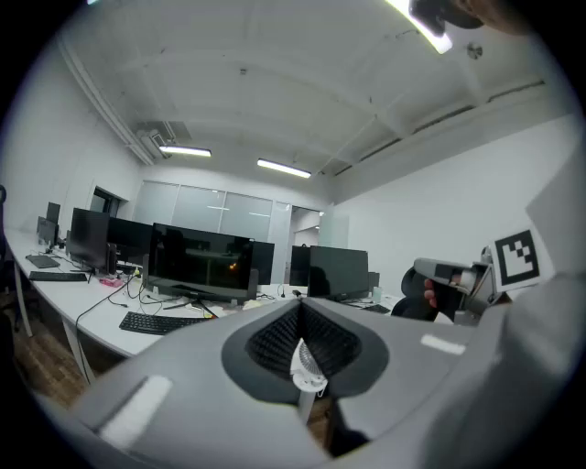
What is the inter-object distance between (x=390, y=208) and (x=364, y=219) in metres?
0.593

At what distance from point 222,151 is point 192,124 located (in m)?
0.966

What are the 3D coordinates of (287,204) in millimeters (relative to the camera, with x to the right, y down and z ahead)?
(-205, -729, 3455)

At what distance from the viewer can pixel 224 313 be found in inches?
26.60

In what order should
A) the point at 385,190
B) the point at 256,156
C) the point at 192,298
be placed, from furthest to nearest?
the point at 256,156
the point at 385,190
the point at 192,298

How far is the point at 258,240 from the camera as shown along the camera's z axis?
316.8 centimetres

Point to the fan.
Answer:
(307, 364)

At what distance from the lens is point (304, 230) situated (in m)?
3.825

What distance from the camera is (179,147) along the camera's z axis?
6.406 feet

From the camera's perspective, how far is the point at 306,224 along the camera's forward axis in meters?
3.883

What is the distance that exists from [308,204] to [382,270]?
237.2cm

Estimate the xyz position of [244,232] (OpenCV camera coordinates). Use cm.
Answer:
(-117.7, -2.8, 307.7)

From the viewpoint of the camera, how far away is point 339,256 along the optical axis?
1012 mm

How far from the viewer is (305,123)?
2251 mm

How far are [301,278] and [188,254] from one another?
88.2 centimetres

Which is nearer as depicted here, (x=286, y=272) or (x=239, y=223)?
(x=239, y=223)

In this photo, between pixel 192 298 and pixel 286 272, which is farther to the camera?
pixel 286 272

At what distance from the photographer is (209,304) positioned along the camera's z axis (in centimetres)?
72.0
